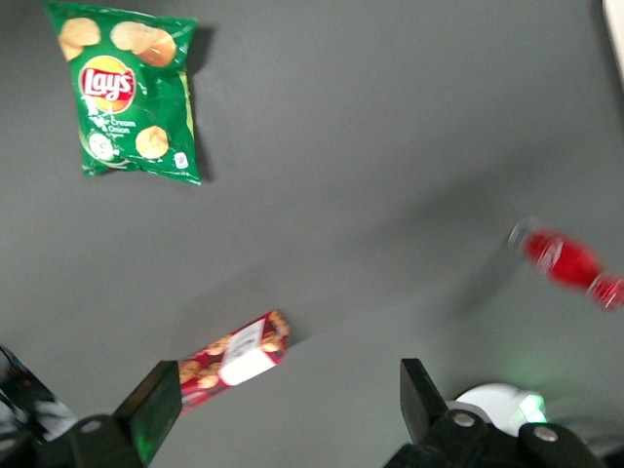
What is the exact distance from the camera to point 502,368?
0.65 m

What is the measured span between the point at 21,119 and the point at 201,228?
0.28 metres

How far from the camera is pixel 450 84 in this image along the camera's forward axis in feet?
1.62

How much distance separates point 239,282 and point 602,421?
69.5cm

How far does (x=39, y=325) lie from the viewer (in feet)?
2.10

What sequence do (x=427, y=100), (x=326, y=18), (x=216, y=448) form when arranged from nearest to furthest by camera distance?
(x=326, y=18)
(x=427, y=100)
(x=216, y=448)

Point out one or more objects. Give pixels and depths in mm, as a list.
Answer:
- red bottle (565, 264): 428 mm
- red cookie box (234, 361): 553 mm
- green chips bag (127, 93): 433 mm

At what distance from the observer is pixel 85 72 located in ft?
1.40

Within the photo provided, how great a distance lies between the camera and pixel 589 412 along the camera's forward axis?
67.5 cm

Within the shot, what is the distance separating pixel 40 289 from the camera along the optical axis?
0.61m

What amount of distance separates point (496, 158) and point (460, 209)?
0.08 metres

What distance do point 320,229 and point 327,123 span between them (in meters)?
0.15

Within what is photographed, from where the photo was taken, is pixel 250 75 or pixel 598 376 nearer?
pixel 250 75

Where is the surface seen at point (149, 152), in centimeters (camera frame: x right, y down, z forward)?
(-20.6, -10.8, 46.9)

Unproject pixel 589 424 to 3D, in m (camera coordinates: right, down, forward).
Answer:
(0.499, 0.337, 0.685)

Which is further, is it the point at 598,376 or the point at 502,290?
the point at 598,376

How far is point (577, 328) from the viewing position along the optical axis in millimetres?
616

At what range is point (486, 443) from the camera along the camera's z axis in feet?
0.32
